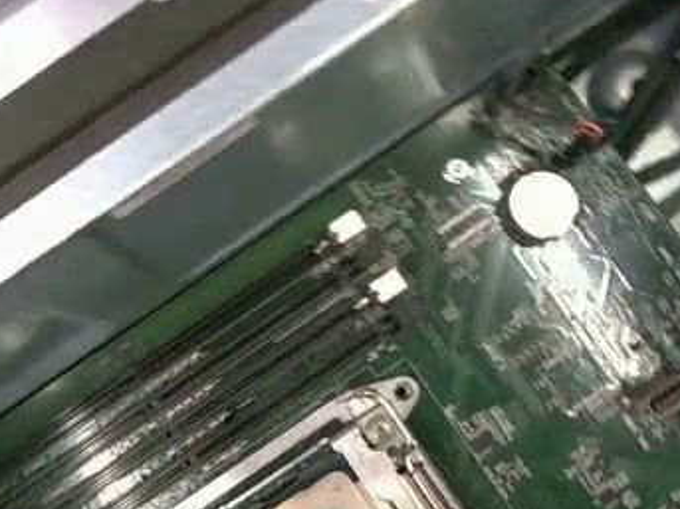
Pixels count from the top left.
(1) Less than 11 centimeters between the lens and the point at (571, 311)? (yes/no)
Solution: No.
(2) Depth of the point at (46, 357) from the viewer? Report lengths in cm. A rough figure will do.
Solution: 22 centimeters.
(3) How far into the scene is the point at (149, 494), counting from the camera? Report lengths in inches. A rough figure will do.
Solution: 9 inches.
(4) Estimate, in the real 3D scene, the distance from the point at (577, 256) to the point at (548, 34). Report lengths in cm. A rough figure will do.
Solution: 7 centimeters.
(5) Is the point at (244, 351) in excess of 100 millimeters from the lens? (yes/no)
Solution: Yes.
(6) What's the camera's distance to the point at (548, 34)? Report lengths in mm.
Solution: 249 millimeters.
